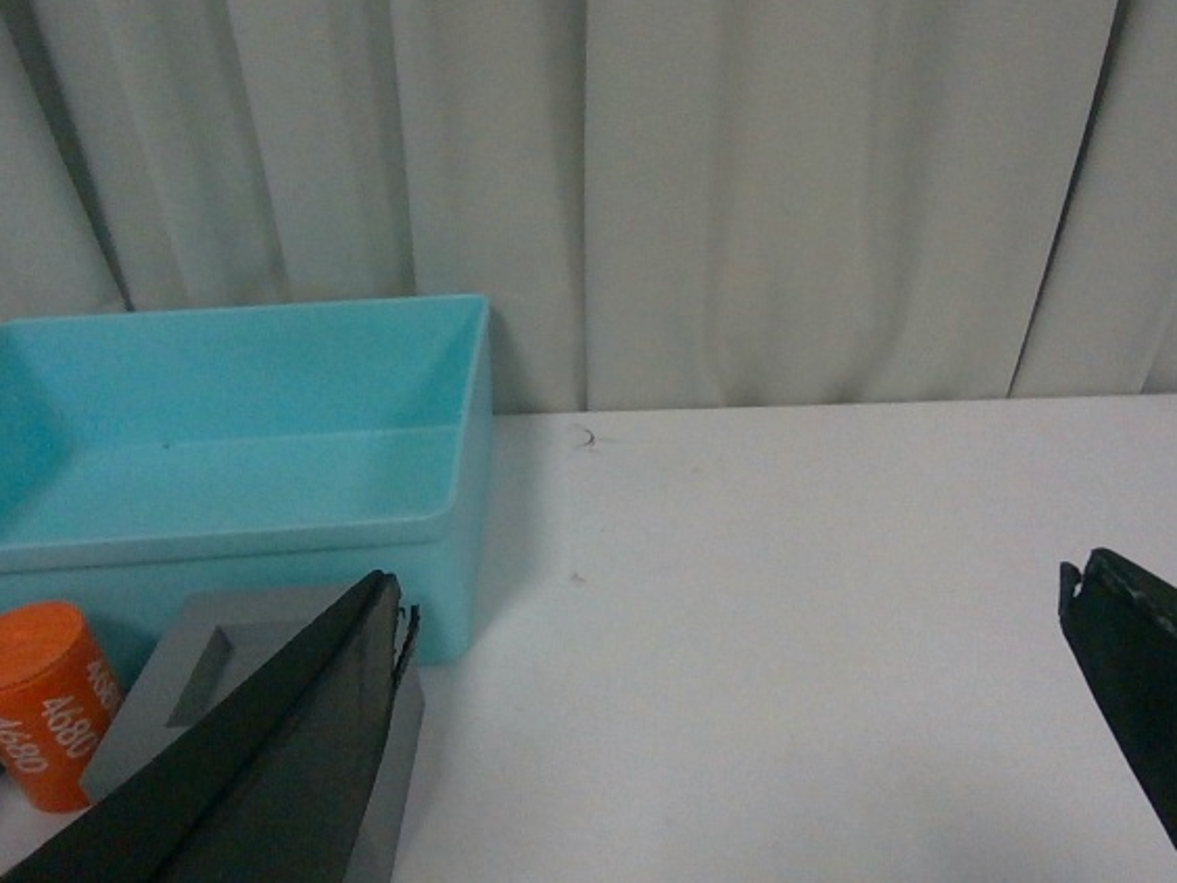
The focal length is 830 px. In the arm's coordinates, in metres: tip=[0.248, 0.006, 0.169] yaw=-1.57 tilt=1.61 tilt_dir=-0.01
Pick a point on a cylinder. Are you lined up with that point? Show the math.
Cylinder: at (44, 706)
Where the gripper would land if lowered vertically: below the picture
Gap right in the picture ≈ -0.243 m
Gap up in the picture ≈ 0.150 m
Picture right, in the arm's axes = (cos(yaw), sin(yaw)) = (cos(-1.57), sin(-1.57)) = (0.001, -1.000)
Picture up, in the arm's axes = (-sin(yaw), cos(yaw)) = (1.000, 0.001)
Move = gap right × picture right + gap up × picture up = -0.243 × (0.001, -1.000) + 0.150 × (1.000, 0.001) = (0.150, 0.243) m
New position = tip + move = (0.248, 0.006) + (0.150, 0.243) = (0.398, 0.249) m
Length of the move = √(0.150² + 0.243²) = 0.286 m
Lined up (within 0.02 m)? 0.286 ≥ 0.02, so no
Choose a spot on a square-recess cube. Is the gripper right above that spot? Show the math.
Square-recess cube: at (218, 664)
Where the gripper would land if lowered vertically: below the picture
Gap right in the picture ≈ -0.179 m
Gap up in the picture ≈ 0.164 m
Picture right, in the arm's axes = (cos(yaw), sin(yaw)) = (cos(-1.57), sin(-1.57)) = (0.001, -1.000)
Picture up, in the arm's axes = (-sin(yaw), cos(yaw)) = (1.000, 0.001)
Move = gap right × picture right + gap up × picture up = -0.179 × (0.001, -1.000) + 0.164 × (1.000, 0.001) = (0.164, 0.179) m
New position = tip + move = (0.248, 0.006) + (0.164, 0.179) = (0.412, 0.185) m
Length of the move = √(0.164² + 0.179²) = 0.243 m
Lined up (within 0.02 m)? 0.243 ≥ 0.02, so no
